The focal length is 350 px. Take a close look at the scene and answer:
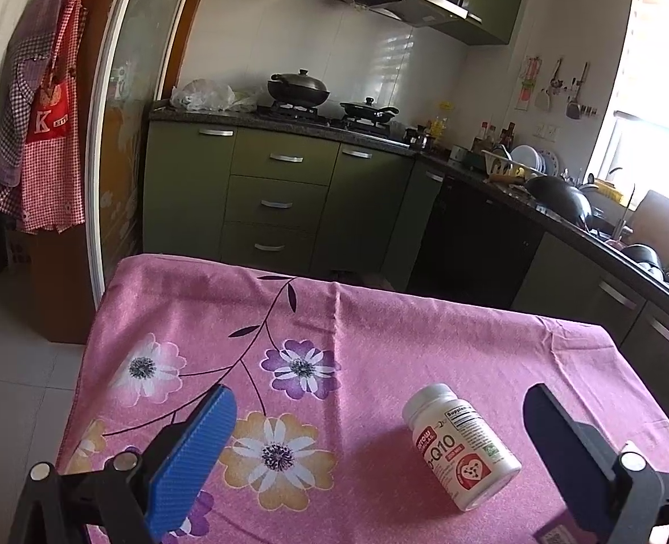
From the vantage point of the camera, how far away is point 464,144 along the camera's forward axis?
189.7 centimetres

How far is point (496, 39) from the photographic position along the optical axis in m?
1.551

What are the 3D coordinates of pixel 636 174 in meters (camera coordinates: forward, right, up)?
(1.061, 1.287, 0.457)

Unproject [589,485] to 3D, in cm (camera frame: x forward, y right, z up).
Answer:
(5.5, 6.0, -5.1)

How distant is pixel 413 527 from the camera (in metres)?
0.159

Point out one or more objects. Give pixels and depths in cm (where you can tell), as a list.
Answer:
- small printed label (558, 542)
- white supplement bottle (461, 444): 17.5 cm

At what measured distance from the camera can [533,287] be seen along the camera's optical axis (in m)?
0.948

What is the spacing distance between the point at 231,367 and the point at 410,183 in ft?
5.145

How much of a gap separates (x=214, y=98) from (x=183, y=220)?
0.614 metres

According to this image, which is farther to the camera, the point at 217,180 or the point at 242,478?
the point at 217,180

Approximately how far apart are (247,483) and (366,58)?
212.6 centimetres

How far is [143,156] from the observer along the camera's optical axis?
1360mm

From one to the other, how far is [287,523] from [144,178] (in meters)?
1.543

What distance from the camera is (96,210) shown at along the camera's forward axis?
84.5 cm

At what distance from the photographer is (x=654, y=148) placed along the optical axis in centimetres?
95.6

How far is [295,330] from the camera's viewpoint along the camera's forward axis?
30.5 cm

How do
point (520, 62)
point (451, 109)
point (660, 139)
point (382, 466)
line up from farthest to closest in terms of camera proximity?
1. point (451, 109)
2. point (520, 62)
3. point (660, 139)
4. point (382, 466)

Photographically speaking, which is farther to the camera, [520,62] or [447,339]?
[520,62]
